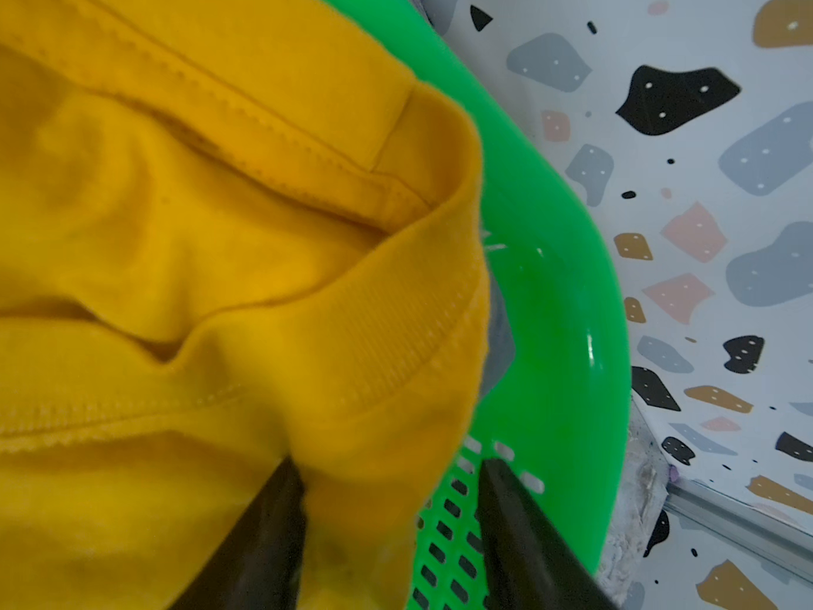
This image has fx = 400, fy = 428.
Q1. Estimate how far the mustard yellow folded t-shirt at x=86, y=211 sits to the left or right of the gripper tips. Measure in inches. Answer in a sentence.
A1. Measured left/right from the fingertips, the mustard yellow folded t-shirt at x=86, y=211 sits 2.3 in to the left.

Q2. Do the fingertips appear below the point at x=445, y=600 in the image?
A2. No.

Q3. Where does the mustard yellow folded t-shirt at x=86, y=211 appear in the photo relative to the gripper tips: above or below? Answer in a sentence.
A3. In the photo, the mustard yellow folded t-shirt at x=86, y=211 is above the gripper tips.

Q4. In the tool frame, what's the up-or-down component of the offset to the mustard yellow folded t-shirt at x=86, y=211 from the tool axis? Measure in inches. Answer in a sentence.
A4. Measured in the wrist cam image, the mustard yellow folded t-shirt at x=86, y=211's vertical distance from the end effector's aim line is 2.4 in up.

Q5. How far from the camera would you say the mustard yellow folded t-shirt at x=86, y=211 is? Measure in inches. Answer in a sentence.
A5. Judging by eye, the mustard yellow folded t-shirt at x=86, y=211 is 2.9 in from the camera.

